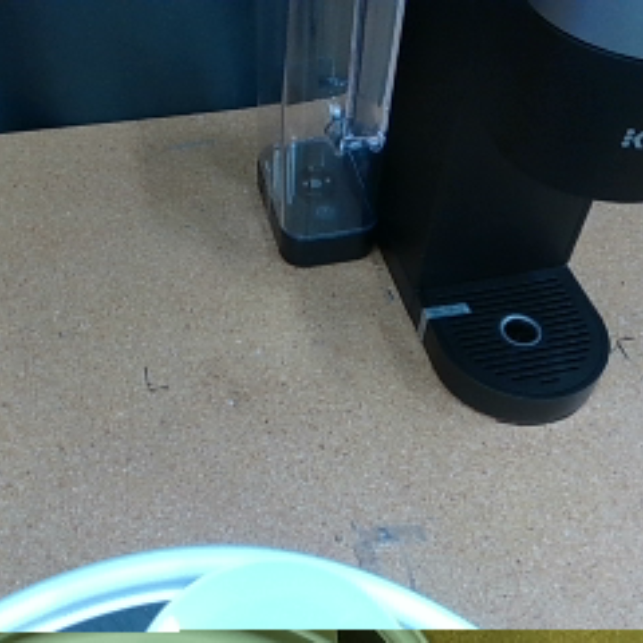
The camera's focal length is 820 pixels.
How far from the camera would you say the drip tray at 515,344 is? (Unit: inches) 22.1 inches
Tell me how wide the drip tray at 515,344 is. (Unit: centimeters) 12.0 centimeters
